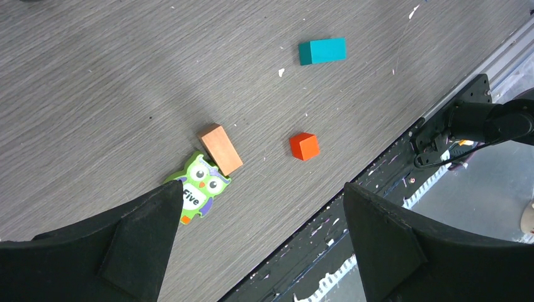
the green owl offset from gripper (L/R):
Left by 63 millimetres.
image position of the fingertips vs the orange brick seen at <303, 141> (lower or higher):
Lower.
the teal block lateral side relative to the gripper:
Right.
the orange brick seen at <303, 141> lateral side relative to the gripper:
Right.
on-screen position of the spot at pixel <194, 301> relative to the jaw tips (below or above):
Below.
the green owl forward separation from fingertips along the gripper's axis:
79 millimetres.
